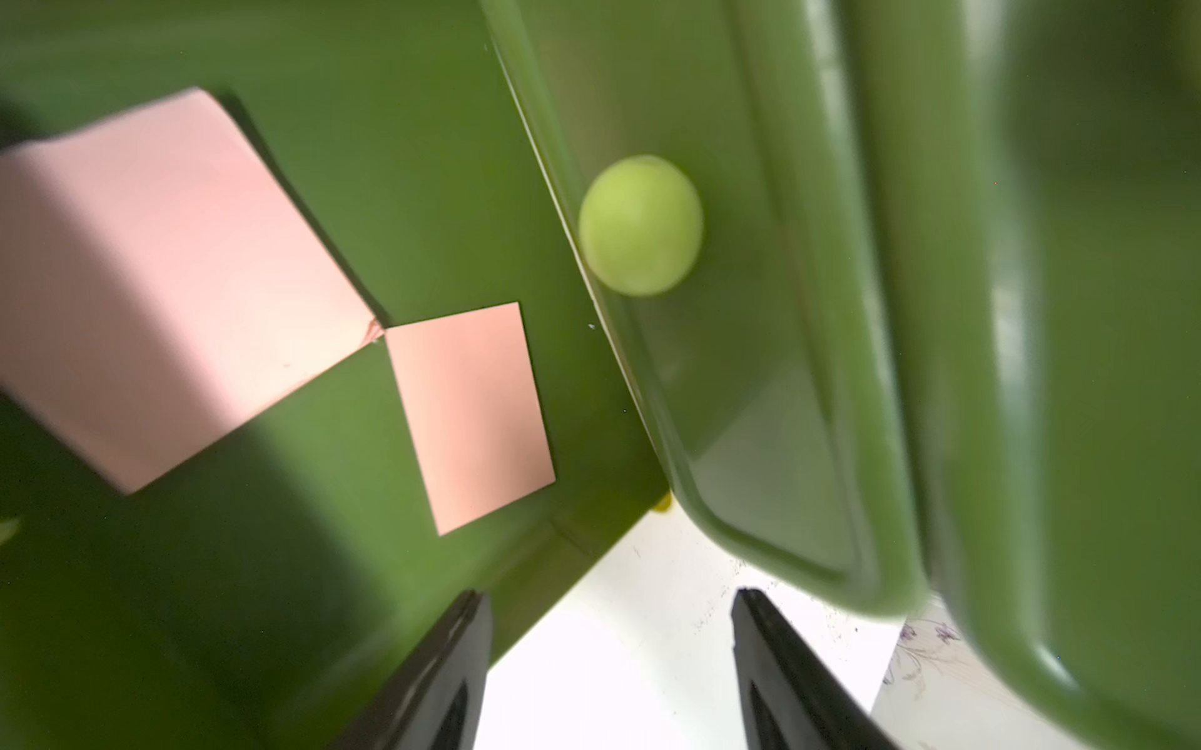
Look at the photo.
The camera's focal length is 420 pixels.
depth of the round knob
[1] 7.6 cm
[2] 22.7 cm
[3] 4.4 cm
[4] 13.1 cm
1
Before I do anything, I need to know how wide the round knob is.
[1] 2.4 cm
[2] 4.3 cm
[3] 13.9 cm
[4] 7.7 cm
1
